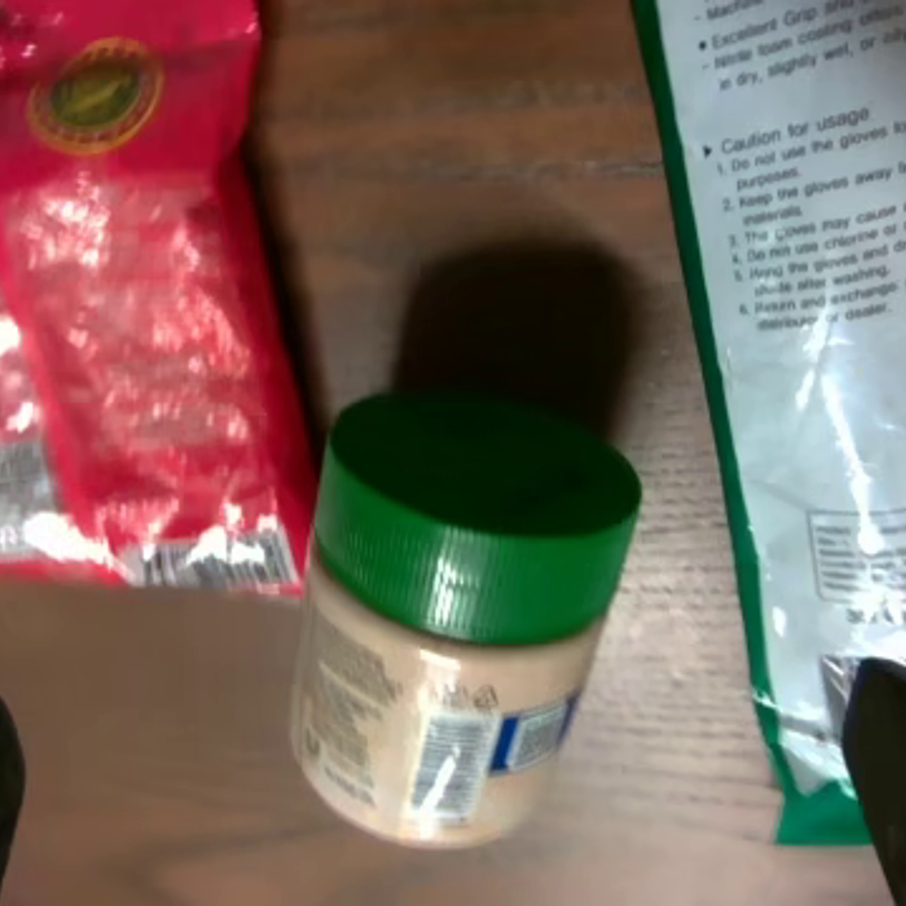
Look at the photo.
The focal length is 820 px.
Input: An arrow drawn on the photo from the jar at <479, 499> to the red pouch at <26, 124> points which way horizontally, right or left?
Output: Left.
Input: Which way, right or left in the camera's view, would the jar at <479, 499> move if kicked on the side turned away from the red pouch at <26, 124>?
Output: Left.
